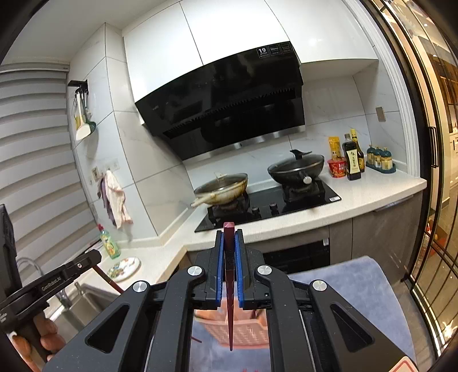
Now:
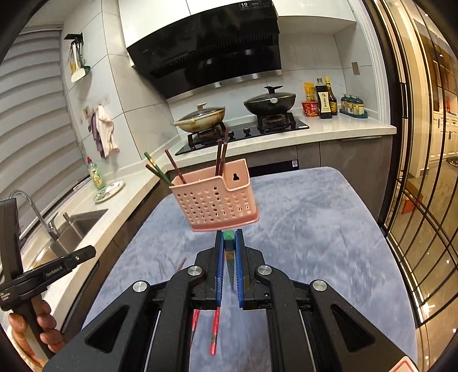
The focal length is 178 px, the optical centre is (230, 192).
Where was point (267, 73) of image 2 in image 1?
[290, 130]
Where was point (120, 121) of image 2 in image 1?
[132, 191]
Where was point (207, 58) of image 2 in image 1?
[225, 116]
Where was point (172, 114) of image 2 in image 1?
[189, 177]
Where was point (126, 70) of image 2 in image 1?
[136, 130]
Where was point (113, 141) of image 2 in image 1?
[125, 211]
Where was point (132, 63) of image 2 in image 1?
[142, 121]
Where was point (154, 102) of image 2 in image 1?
[168, 165]
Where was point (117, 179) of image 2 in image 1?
[132, 254]
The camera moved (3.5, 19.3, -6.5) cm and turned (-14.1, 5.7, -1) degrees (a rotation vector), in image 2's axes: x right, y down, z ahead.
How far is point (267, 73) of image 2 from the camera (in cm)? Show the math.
Same point in image 1: (290, 130)
Lens distortion: too large to triangulate
Depth ≈ 101.8 cm
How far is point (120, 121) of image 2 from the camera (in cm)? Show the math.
Same point in image 1: (132, 191)
Lens distortion: too large to triangulate
Depth ≈ 78.6 cm
